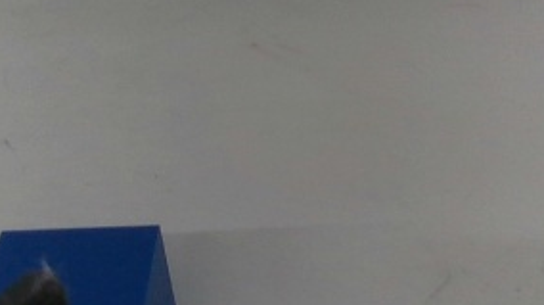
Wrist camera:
**Question:** Say whether the spot at pixel 200,94 sits closer to the lens than the spot at pixel 27,259 does.
**Answer:** no

**Question:** From where this photo was taken, how far away is the spot at pixel 489,137? [mm] Spell it out.
**Answer:** three hundred ninety-one millimetres

**Question:** Guess how far the spot at pixel 472,133 is from the lens. [mm] Spell it out.
**Answer:** three hundred ninety-two millimetres

